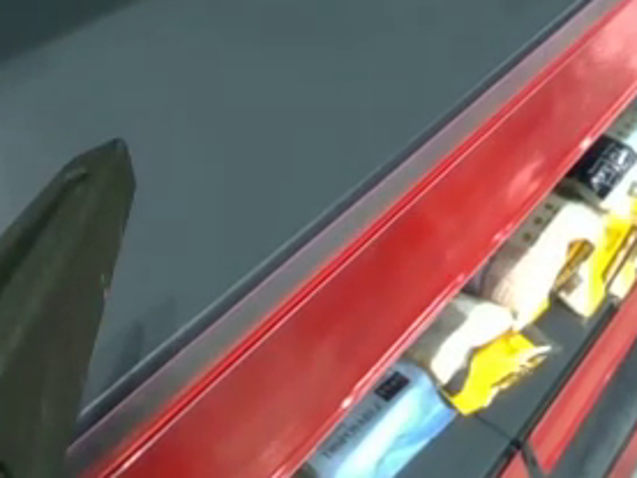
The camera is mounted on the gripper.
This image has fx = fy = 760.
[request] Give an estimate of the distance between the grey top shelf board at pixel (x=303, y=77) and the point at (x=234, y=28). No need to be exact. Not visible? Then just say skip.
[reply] about 45 millimetres
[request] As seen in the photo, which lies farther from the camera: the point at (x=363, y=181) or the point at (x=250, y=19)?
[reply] the point at (x=250, y=19)
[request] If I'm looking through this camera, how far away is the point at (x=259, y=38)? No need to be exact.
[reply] about 283 millimetres
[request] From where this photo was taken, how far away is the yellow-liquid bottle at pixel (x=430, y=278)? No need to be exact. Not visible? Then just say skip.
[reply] skip
